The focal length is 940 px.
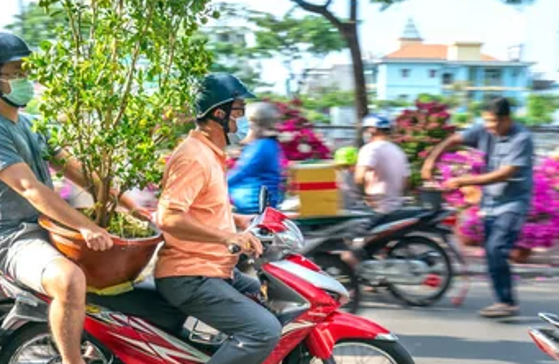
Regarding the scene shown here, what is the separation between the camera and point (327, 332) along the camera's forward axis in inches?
171

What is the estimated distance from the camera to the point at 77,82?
4.16 meters

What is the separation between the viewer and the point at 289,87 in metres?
15.6

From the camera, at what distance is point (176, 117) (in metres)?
4.36

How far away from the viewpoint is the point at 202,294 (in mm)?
4129

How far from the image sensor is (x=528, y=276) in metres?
9.40

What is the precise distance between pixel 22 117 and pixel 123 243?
2.90 ft

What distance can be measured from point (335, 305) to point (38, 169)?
1511 mm

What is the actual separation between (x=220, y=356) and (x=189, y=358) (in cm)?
23

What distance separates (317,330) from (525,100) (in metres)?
44.0

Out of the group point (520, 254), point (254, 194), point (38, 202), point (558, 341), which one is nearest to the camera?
point (558, 341)

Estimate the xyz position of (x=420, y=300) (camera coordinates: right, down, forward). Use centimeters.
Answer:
(120, 101, 798)

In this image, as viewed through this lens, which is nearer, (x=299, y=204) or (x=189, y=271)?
(x=189, y=271)

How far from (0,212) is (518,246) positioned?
677 cm

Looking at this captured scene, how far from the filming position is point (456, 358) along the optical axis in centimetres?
645

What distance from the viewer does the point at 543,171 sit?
1071 cm

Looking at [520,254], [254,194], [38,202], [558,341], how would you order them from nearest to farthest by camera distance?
[558,341], [38,202], [254,194], [520,254]

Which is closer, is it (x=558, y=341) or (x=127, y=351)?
(x=558, y=341)

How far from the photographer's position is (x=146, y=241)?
411cm

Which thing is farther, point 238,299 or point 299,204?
point 299,204

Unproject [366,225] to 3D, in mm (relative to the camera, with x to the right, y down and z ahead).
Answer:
(712, 358, 7707)

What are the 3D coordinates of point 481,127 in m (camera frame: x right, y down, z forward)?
(1.75, -0.47, 8.22)

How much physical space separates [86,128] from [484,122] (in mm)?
4206
